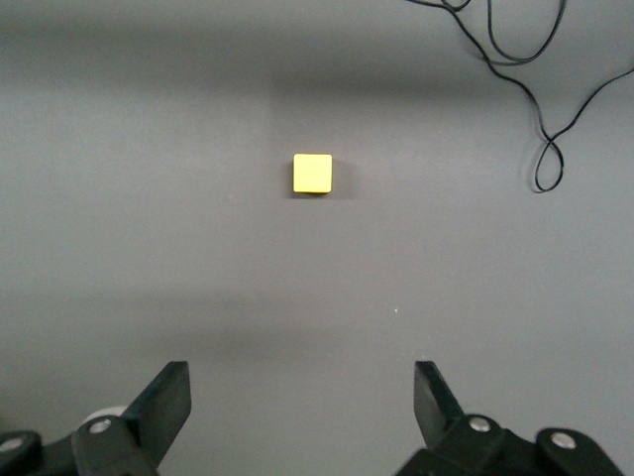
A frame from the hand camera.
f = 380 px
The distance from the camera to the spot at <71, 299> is 59.7 cm.
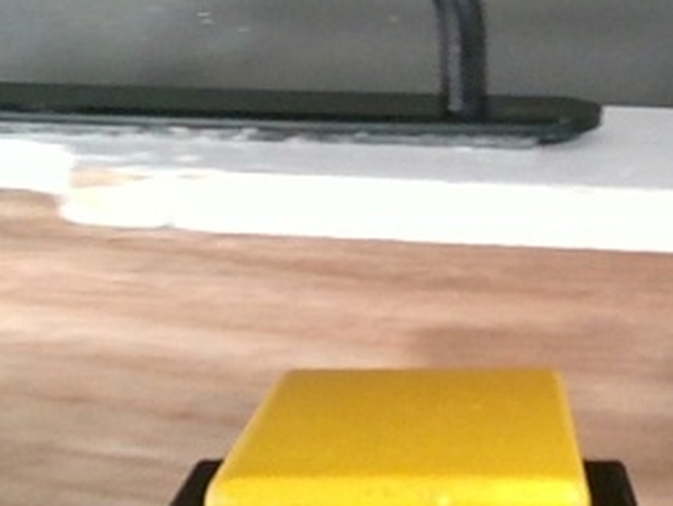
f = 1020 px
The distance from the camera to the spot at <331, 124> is 16.9 cm.
